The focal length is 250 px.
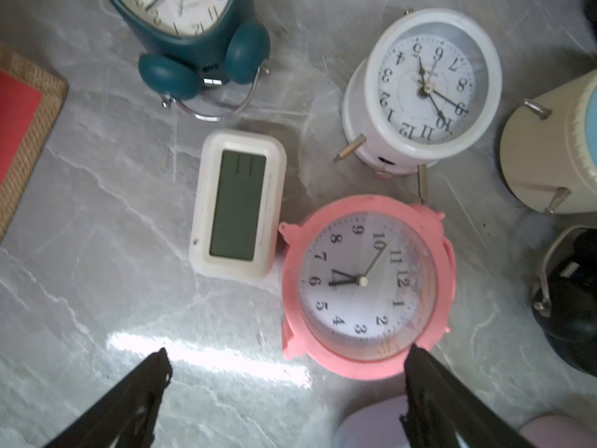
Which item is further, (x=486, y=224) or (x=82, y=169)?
(x=486, y=224)

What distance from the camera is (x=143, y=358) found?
17.9cm

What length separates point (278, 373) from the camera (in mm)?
189

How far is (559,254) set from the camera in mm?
212

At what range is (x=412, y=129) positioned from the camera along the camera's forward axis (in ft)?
0.540

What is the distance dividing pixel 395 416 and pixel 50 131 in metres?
0.311

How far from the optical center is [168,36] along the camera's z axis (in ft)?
0.437

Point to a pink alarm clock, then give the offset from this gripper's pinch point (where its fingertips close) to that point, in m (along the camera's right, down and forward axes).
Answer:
(365, 287), offset (0.050, -0.011, 0.075)

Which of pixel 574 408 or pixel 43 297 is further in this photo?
pixel 574 408

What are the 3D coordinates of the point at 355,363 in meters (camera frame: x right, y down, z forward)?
(0.033, 0.078, 0.154)

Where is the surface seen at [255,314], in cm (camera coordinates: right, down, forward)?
(-3.3, 6.4, 18.8)

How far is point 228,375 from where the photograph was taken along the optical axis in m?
0.185

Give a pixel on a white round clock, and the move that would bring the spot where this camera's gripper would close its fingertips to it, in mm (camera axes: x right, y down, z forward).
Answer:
[424, 88], offset (82, -127, 63)

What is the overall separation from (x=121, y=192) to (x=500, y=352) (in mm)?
311

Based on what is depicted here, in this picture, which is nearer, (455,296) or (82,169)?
(82,169)

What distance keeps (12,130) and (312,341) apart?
0.806 feet

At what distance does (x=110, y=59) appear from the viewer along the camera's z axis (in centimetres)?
17.8

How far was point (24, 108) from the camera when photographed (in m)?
0.164

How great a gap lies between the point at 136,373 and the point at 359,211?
12.9 cm

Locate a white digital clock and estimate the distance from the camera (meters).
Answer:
(238,205), 0.159 meters
